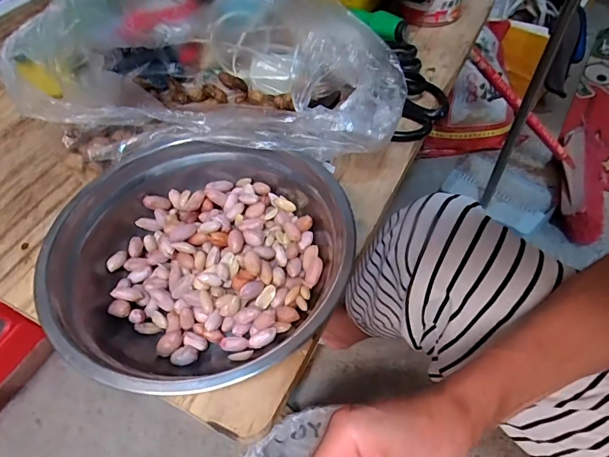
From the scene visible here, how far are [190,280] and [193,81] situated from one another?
27.1cm

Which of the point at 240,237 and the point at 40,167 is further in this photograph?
the point at 40,167

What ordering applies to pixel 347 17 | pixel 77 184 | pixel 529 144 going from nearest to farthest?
pixel 347 17, pixel 77 184, pixel 529 144

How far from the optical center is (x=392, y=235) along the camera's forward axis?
15.93 inches

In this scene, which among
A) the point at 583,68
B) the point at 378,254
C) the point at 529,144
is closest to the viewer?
the point at 378,254

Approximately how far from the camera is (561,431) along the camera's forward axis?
355 mm

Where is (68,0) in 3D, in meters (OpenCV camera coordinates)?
(-0.183, -0.177, 0.322)

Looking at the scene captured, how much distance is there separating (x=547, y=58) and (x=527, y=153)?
590mm

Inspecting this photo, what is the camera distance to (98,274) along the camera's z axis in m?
0.314

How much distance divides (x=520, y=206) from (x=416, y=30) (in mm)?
600

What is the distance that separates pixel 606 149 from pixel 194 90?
4.062ft

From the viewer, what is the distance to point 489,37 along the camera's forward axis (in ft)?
3.605

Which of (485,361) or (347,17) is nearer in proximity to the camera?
(485,361)

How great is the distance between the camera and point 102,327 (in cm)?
27.9

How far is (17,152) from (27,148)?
10 mm

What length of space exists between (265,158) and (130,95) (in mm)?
119

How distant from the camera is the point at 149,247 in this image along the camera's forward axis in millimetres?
331

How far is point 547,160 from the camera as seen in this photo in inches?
47.99

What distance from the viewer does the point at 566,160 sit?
40.90 inches

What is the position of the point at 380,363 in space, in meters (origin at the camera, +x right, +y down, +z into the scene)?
(0.151, 0.266, 0.820)

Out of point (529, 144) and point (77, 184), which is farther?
point (529, 144)

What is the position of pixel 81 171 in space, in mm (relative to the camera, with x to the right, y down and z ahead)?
(-194, -49, 360)

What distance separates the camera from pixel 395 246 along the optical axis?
39.3cm
